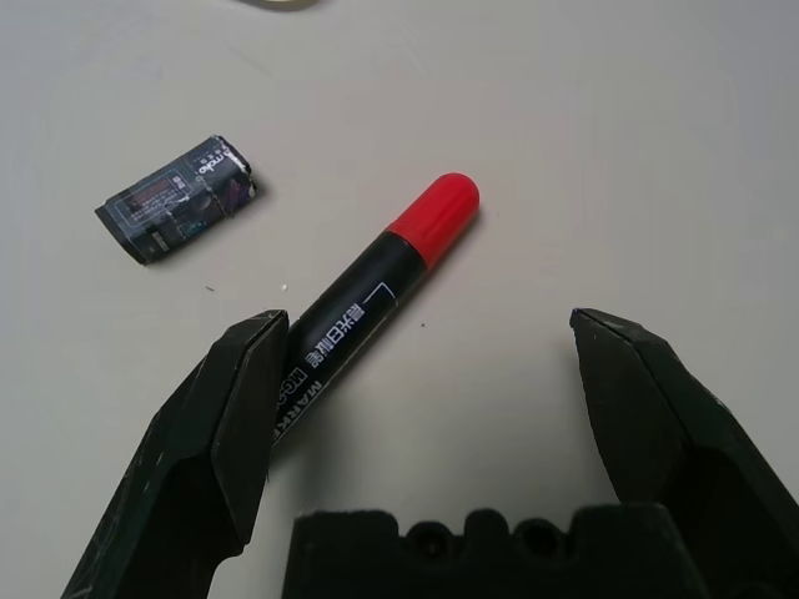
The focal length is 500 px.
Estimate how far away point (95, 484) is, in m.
0.13
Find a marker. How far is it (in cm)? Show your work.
Location: (356, 305)
Edges: (337, 279), (384, 321)
Apparent size = sqrt((384 - 337)**2 + (321 - 279)**2) = 63 px
True size ~ 1.7 cm
Depth = focal length * true size / apparent size = 500 * 1.7 / 63 = 13.5 cm
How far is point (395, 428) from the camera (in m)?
0.14
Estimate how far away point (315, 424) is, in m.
0.14
